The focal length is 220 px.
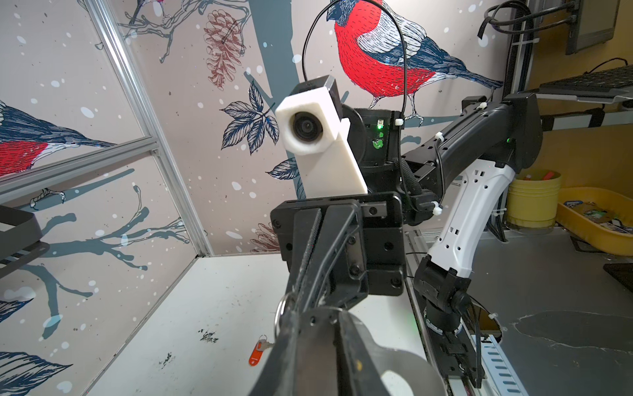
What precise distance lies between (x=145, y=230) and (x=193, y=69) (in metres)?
0.472

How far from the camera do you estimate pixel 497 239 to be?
25.76 inches

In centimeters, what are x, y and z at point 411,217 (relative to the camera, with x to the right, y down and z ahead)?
(11.1, 2.7, 25.6)

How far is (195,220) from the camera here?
842 millimetres

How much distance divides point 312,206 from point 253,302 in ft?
1.798

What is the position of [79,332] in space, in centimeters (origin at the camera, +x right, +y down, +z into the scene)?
(-54.2, 30.1, 51.2)

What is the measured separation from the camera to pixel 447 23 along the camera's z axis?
0.510 metres

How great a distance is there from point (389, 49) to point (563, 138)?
53.7cm

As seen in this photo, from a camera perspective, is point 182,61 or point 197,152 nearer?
point 182,61

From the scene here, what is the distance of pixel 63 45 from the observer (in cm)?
52.3

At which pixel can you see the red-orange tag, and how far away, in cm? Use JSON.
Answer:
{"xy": [257, 351], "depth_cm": 49.1}

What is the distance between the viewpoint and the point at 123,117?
0.641 m

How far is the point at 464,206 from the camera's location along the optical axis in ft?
1.281

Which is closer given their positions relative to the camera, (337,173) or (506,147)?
(337,173)

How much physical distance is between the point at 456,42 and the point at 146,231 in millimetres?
980

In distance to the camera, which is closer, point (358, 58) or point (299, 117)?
point (299, 117)

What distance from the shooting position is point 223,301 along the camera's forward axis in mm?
634

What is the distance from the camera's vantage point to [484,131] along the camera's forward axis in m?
0.321
